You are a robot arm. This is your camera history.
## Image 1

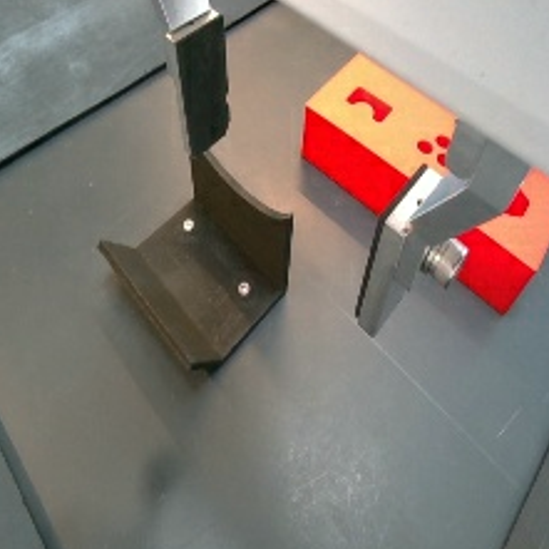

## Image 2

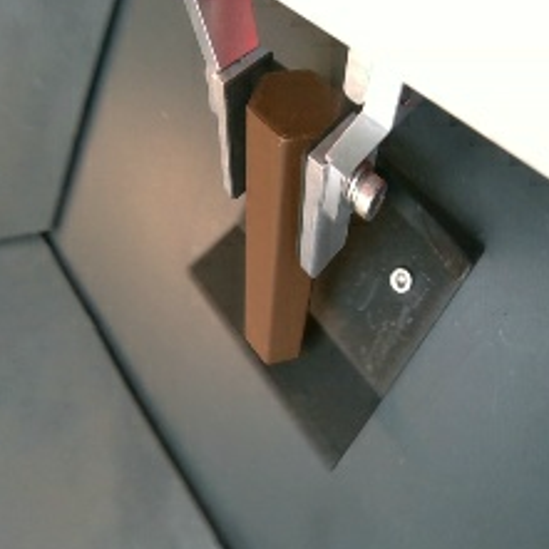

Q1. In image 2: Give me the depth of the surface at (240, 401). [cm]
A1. 26.9

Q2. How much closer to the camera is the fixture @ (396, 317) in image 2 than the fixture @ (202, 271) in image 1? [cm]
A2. 13.7

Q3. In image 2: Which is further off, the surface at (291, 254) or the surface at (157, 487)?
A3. surface at (157, 487)

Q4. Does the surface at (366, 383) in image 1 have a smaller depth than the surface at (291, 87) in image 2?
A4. No.

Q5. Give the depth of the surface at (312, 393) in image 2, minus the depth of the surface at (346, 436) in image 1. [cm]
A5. -8.0

